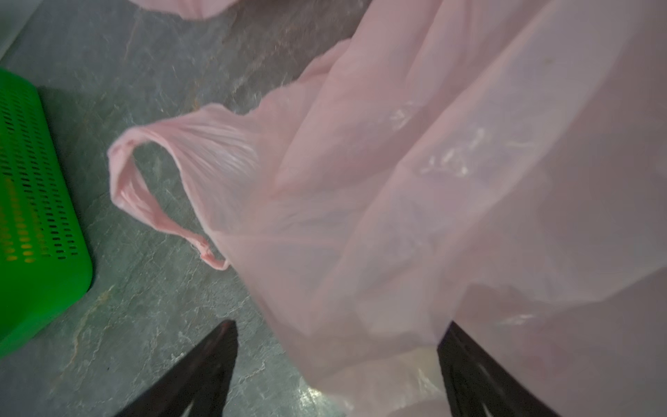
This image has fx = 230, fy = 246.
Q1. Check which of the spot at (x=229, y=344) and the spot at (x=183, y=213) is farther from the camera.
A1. spot at (x=183, y=213)

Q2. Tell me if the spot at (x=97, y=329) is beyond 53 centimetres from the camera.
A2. no

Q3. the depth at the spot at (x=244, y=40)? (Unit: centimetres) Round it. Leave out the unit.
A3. 23

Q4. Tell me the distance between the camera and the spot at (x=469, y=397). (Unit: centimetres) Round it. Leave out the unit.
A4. 8

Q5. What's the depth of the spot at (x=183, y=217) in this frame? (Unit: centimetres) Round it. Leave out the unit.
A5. 25

